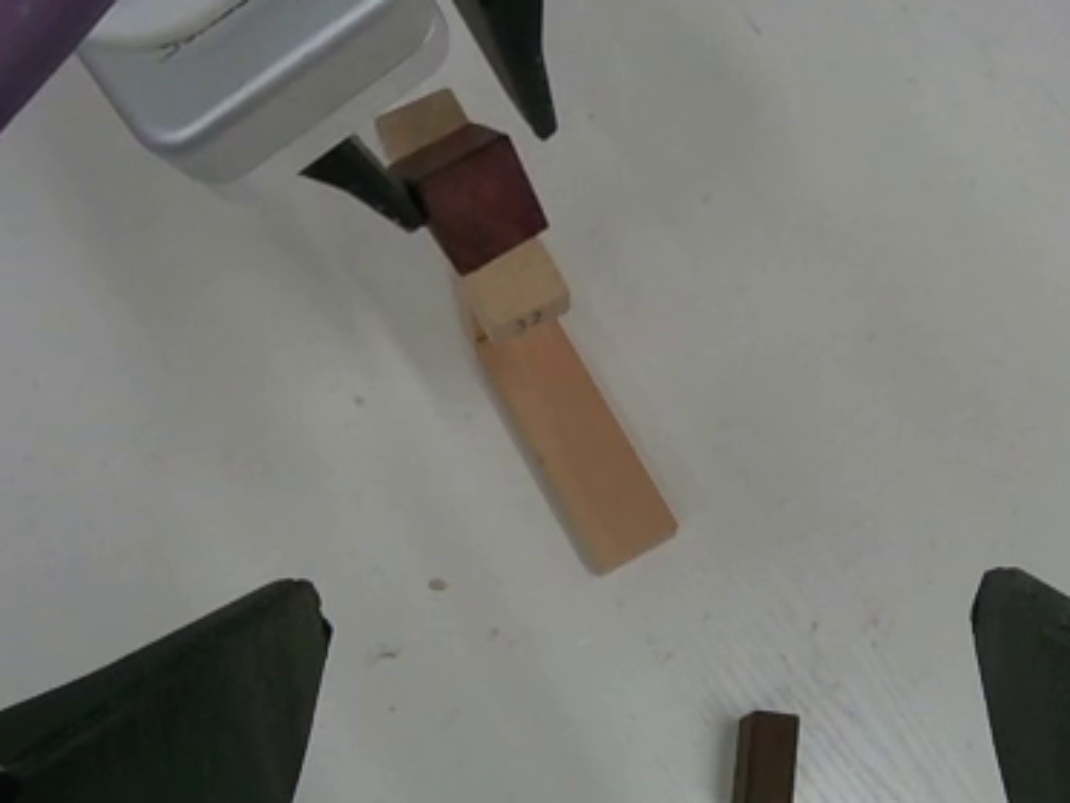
Which of the two gets the smaller horizontal pixel coordinate, the dark reddish-brown block near x=467, y=179 or the small dark block near x=769, y=735?
a. the small dark block
b. the dark reddish-brown block
b
Which direction, right or left as seen in the image, should the small dark block near x=769, y=735 be nudged to get it farther from the dark reddish-brown block near x=467, y=179?
a. left
b. right
b
